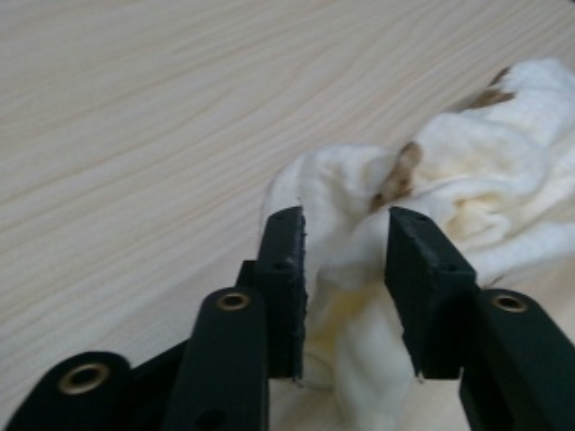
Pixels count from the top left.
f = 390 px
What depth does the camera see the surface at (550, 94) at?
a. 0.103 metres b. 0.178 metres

b. 0.178 metres

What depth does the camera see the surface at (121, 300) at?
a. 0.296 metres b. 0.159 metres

b. 0.159 metres

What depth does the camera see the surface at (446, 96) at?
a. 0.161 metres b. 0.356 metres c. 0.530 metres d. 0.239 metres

d. 0.239 metres

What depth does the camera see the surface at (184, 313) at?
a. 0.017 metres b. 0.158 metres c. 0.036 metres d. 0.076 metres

b. 0.158 metres

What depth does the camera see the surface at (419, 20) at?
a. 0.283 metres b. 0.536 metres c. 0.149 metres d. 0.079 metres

a. 0.283 metres

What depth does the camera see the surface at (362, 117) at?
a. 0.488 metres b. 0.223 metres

b. 0.223 metres

